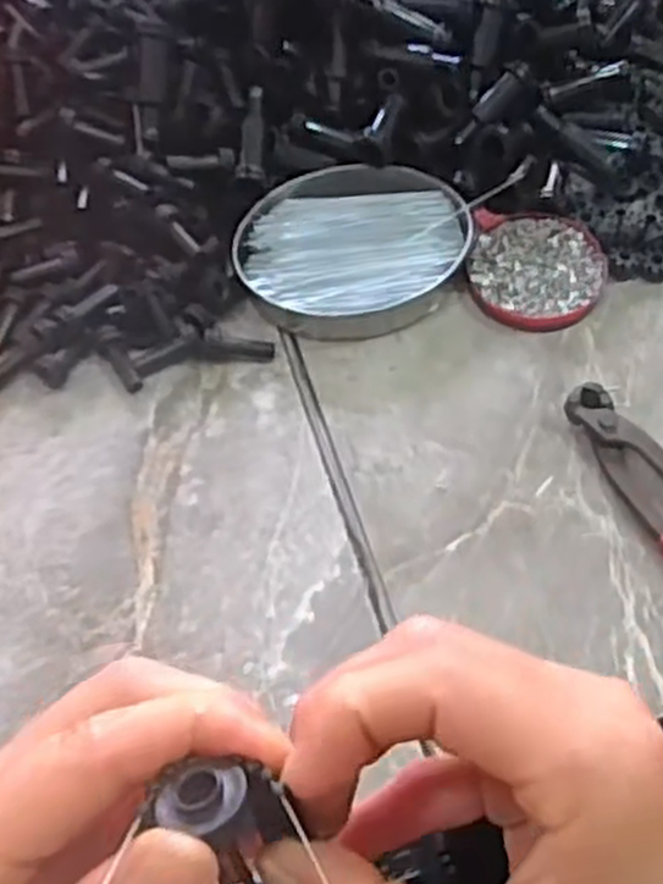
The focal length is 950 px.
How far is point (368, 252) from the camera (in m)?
0.553
